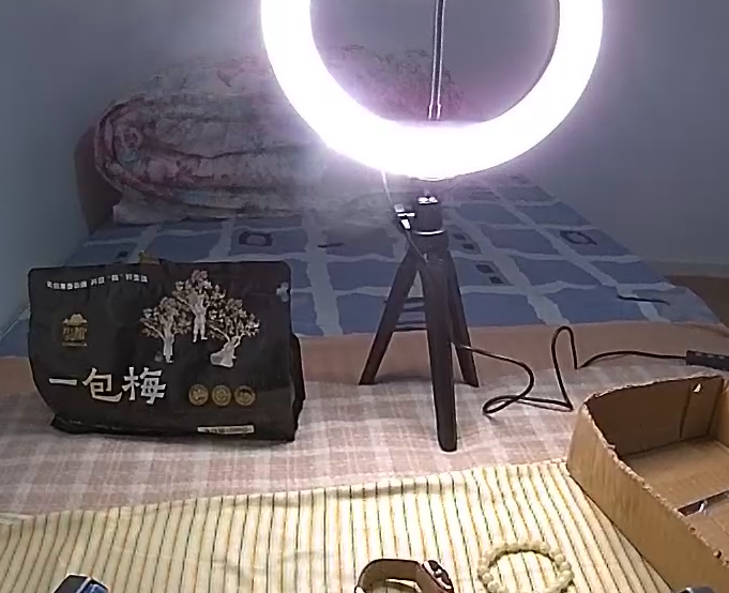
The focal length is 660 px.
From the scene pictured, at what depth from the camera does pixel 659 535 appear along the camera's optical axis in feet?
1.196

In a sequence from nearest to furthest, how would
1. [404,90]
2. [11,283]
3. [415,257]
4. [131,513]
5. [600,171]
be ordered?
[131,513], [404,90], [415,257], [11,283], [600,171]

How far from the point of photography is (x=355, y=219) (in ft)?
4.045

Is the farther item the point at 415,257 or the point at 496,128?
the point at 415,257

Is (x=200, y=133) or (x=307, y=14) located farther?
(x=200, y=133)

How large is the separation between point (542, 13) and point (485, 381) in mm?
345

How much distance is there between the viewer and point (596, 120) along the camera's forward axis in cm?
178.0

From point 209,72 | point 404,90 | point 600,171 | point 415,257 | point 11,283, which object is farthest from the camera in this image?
point 600,171

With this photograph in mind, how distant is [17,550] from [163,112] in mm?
932

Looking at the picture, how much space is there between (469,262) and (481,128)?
526 mm

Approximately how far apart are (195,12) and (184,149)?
1.568 feet

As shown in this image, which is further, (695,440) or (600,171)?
(600,171)

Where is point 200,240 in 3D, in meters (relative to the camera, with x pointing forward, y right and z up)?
(1.123, -0.283, 0.102)

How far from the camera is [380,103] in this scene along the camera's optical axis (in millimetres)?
482

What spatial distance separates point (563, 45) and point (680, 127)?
1.573m

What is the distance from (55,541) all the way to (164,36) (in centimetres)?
133.5

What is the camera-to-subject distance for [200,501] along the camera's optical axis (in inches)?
17.71

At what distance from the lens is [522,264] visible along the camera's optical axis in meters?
1.020

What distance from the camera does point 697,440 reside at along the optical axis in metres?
0.514

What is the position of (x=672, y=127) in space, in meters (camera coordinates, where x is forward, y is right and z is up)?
(1.795, 0.912, 0.536)

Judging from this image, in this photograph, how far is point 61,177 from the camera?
108.1 centimetres

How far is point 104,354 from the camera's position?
1.706 feet

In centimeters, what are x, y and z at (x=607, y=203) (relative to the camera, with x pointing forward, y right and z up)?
(187.4, 71.8, 29.3)
